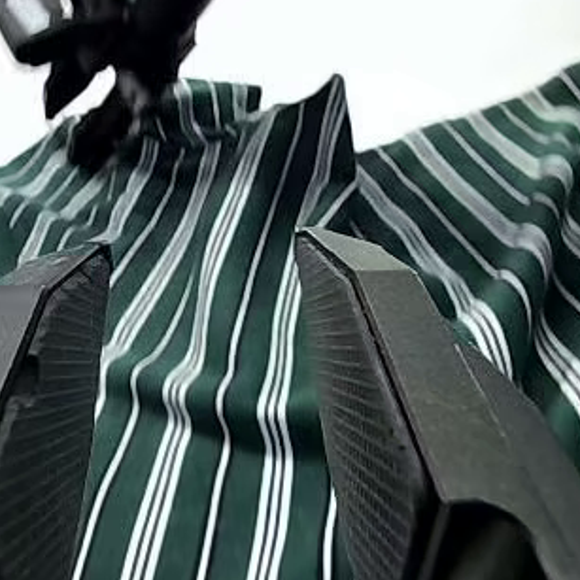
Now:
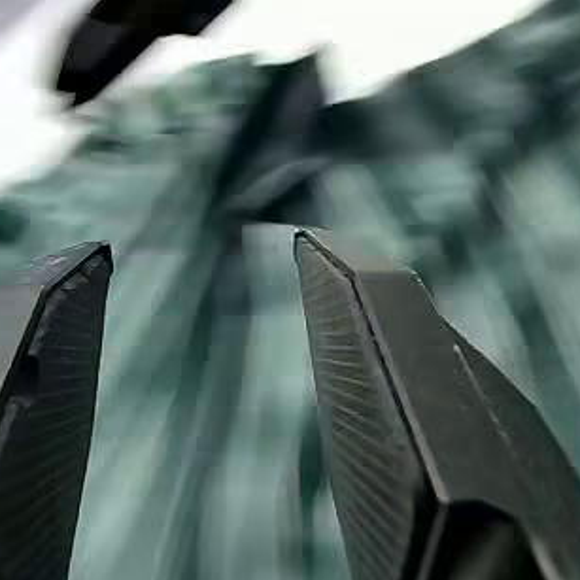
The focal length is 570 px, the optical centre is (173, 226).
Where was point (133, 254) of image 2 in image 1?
hidden
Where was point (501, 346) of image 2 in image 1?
hidden
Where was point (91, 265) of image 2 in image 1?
on the gripper
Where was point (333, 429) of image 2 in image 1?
on the gripper
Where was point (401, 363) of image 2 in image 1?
on the gripper
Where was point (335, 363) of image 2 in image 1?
on the gripper
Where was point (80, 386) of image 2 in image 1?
on the gripper
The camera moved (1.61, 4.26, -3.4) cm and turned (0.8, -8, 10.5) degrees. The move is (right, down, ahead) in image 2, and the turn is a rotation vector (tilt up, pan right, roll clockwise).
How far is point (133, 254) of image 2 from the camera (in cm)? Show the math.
Match in image 1: hidden, so can't triangulate
Depth by eye ~ 30.5 cm
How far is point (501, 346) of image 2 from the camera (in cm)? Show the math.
Match in image 1: hidden, so can't triangulate
Depth by eye ~ 19.1 cm
